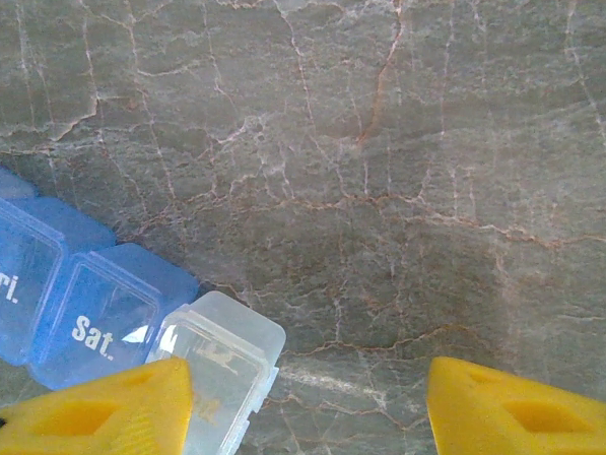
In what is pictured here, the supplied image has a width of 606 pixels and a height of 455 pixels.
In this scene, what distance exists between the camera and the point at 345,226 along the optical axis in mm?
106

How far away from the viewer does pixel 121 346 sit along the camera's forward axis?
97mm

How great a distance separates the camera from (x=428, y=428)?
10.9 centimetres

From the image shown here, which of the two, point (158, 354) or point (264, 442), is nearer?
point (158, 354)

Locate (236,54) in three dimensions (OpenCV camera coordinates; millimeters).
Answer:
(-18, -46, 105)

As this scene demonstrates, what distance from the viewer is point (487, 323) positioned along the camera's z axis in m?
0.102

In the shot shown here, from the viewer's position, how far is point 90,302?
0.320ft

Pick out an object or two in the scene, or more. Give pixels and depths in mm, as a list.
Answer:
- containers [90, 313]: 98 mm

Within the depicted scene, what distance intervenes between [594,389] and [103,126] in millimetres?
151

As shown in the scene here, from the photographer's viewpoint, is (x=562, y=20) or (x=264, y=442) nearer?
(x=562, y=20)

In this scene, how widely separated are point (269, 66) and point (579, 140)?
78 millimetres

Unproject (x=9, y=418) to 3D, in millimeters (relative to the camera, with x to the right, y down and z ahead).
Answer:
(-47, 31, 64)

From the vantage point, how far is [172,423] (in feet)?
0.267

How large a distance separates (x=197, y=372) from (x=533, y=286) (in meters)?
0.086

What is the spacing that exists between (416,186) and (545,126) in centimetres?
3.3

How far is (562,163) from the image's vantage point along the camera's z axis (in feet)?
0.308

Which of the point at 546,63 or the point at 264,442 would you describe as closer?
the point at 546,63

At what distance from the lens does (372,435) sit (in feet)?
0.371
